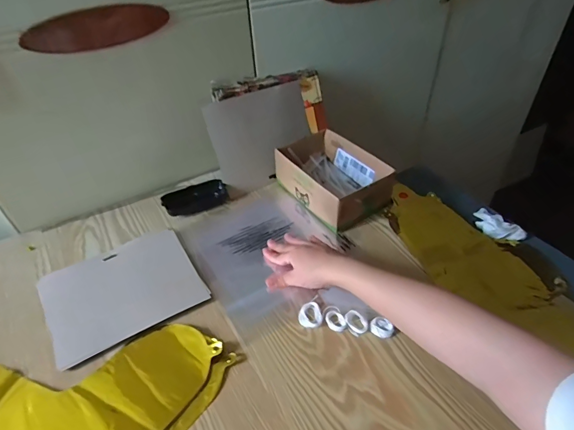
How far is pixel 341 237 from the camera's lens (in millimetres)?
601

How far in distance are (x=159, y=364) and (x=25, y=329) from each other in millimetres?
205

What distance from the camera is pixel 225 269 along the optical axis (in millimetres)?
551

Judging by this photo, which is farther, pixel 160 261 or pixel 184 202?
pixel 184 202

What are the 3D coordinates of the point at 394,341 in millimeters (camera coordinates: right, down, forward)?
(134, 159, 452)

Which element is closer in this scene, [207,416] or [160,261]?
[207,416]

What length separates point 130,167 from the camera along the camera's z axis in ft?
2.36

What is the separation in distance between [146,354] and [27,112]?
0.45 meters

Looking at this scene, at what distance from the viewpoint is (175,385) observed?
417 mm

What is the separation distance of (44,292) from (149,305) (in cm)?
16.2

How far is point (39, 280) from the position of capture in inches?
21.86

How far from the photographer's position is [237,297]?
513mm

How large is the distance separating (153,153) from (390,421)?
0.61m

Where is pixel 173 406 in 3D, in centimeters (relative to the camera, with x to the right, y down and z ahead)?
(-12.4, 21.1, 40.1)

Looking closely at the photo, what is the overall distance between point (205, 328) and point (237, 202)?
0.27 m

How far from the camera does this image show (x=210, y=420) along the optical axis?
1.291ft

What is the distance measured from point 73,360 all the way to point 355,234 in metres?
0.43

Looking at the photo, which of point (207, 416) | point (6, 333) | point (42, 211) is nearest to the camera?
point (207, 416)

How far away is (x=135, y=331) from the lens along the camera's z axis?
48.3cm

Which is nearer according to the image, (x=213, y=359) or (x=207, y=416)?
(x=207, y=416)

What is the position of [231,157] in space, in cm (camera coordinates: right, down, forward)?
(-10.0, -10.3, 68.4)

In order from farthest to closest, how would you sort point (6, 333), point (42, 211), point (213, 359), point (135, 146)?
point (135, 146)
point (42, 211)
point (6, 333)
point (213, 359)

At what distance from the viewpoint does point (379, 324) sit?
18.34 inches
